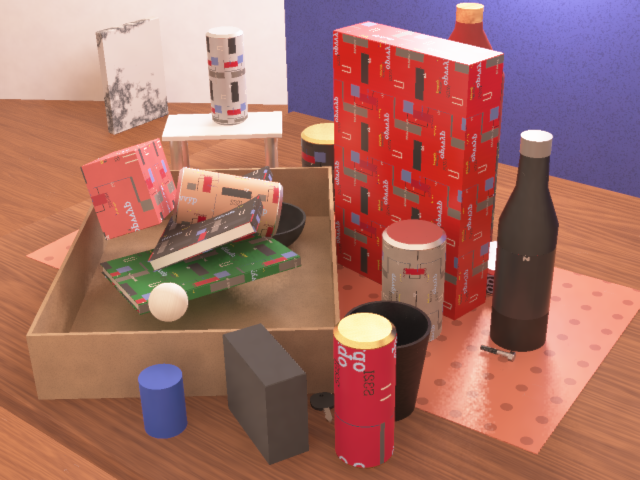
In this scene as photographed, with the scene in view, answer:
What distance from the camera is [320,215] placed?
4.122 ft

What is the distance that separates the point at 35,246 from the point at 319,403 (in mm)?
510

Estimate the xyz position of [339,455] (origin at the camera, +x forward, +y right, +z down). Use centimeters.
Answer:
(81.4, 1.7, 19.2)

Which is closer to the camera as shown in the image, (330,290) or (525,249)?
(525,249)

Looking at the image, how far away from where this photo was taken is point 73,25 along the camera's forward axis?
401.7 cm

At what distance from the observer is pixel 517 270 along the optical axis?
922 millimetres

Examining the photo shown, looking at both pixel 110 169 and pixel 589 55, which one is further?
pixel 589 55

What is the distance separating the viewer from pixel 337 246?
1.131m

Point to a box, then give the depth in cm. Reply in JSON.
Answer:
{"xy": [130, 188], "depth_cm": 99.9}

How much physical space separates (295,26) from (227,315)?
2.332 ft

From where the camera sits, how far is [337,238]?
1126 millimetres

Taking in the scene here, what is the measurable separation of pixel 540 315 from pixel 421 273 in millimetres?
133

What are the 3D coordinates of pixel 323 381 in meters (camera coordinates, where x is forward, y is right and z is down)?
(0.900, 0.003, 0.139)

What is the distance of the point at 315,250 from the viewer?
3.834ft

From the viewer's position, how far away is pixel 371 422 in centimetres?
78.2

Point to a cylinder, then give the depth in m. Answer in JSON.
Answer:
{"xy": [163, 400], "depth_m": 0.832}

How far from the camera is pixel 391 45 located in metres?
0.953

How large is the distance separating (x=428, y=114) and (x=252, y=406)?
35.2 cm
